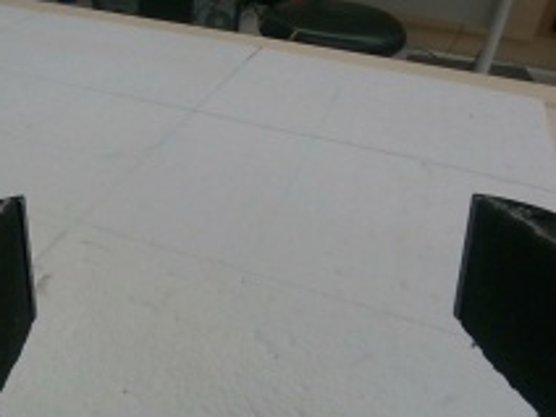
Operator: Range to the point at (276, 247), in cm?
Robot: 23.5 cm
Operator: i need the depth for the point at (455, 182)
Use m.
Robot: 0.296 m
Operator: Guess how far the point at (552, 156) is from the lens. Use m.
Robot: 0.336 m
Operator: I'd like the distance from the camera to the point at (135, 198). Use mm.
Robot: 252 mm
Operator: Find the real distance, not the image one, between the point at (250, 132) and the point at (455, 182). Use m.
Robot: 0.107 m
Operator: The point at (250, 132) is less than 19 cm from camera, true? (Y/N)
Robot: N
